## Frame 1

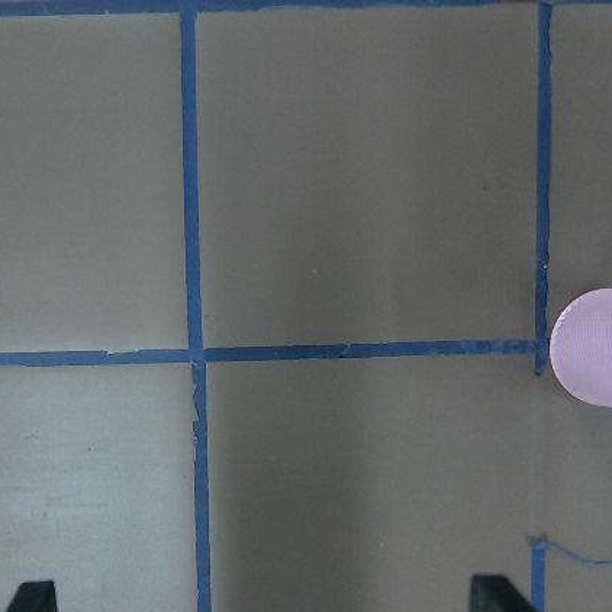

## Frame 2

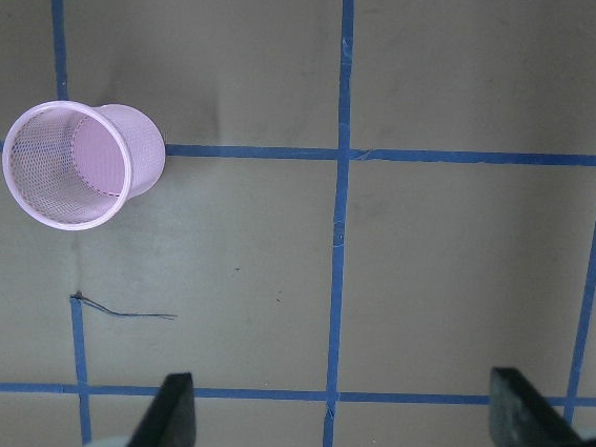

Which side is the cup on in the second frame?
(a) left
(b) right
(a)

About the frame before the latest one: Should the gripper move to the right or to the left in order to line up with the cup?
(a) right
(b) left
(a)

